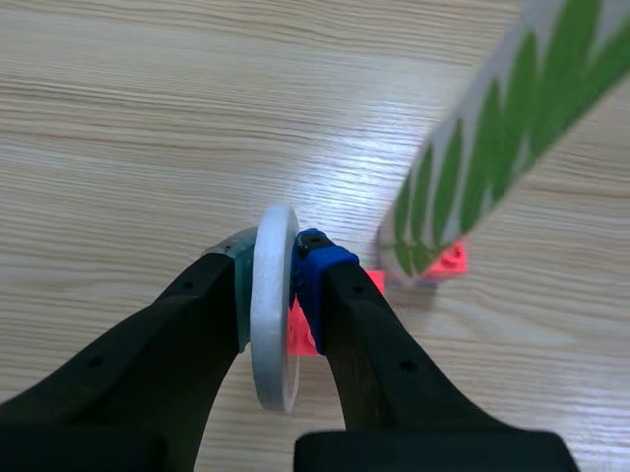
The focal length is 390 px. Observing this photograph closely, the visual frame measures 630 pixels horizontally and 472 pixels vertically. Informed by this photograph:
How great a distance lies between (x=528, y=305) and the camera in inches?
8.30

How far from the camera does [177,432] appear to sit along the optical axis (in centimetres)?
8.0

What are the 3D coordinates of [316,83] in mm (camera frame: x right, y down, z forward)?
(-3, -97, 247)

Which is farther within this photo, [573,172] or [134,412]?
[573,172]

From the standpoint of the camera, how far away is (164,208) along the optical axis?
21.5 centimetres

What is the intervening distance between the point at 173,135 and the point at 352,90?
0.376ft

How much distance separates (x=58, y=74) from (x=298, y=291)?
0.229 metres

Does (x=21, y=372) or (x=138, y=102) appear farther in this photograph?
(x=138, y=102)

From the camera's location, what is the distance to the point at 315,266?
104 mm

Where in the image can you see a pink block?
[448,262]

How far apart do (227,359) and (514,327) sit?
0.541ft

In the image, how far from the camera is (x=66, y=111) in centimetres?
23.0

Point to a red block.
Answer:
[299, 332]

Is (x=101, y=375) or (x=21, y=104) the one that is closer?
(x=101, y=375)

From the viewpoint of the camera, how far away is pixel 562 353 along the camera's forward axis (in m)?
0.204

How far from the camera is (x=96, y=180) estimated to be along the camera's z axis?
0.714ft

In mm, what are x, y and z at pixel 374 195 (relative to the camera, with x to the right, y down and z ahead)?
(31, -23, 226)

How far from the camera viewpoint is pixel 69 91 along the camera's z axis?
9.19 inches

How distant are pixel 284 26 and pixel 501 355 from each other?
244 mm
